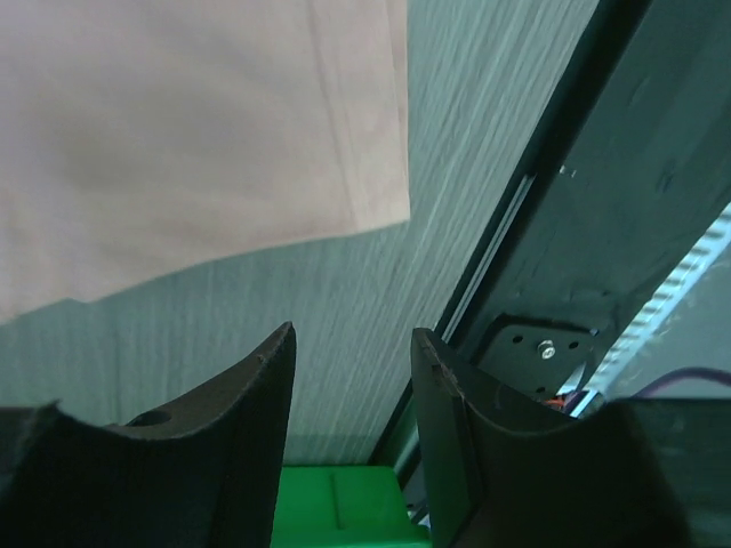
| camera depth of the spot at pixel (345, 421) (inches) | 11 |
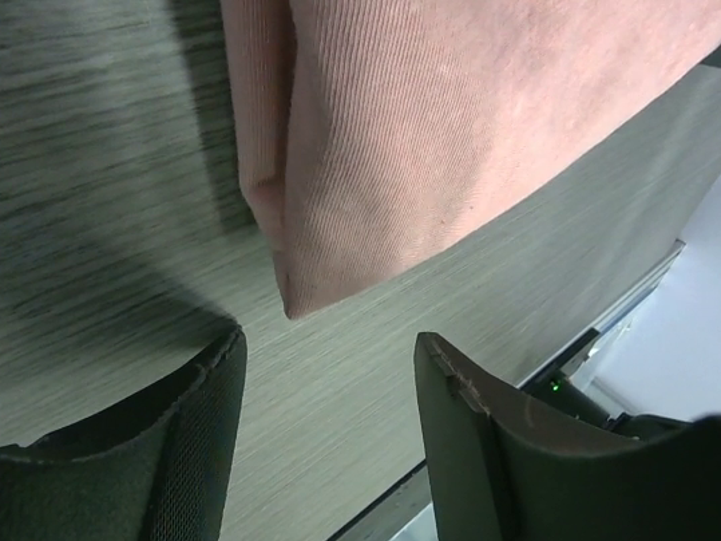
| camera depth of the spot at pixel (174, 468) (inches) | 3 |
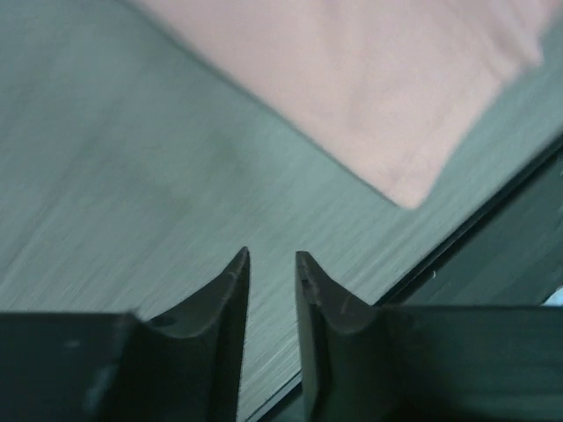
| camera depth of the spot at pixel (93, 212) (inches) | 9 |
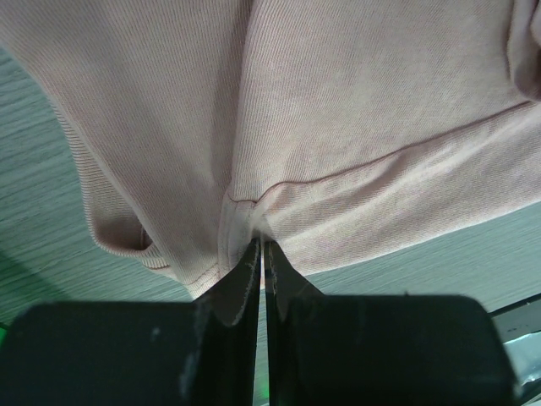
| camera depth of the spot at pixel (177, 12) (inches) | 3 |
